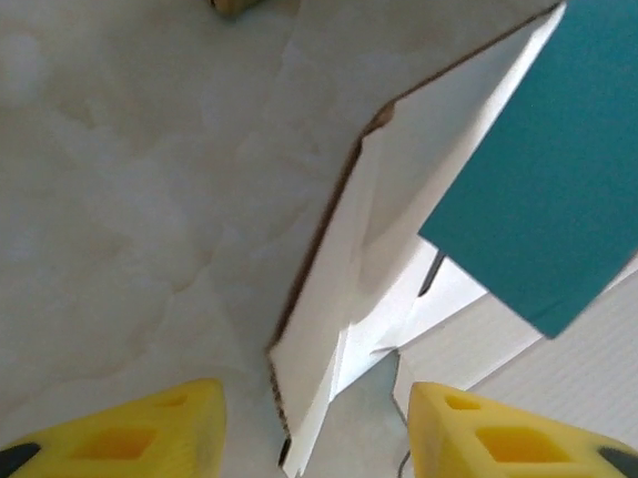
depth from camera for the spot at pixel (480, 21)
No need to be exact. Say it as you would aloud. twenty-two centimetres
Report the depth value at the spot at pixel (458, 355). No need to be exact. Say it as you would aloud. seventeen centimetres
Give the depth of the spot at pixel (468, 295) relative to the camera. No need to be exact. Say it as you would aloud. eighteen centimetres
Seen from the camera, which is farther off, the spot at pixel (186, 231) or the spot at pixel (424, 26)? the spot at pixel (424, 26)
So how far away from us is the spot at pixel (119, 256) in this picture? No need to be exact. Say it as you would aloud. fourteen centimetres
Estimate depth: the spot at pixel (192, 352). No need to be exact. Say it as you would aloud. fourteen centimetres
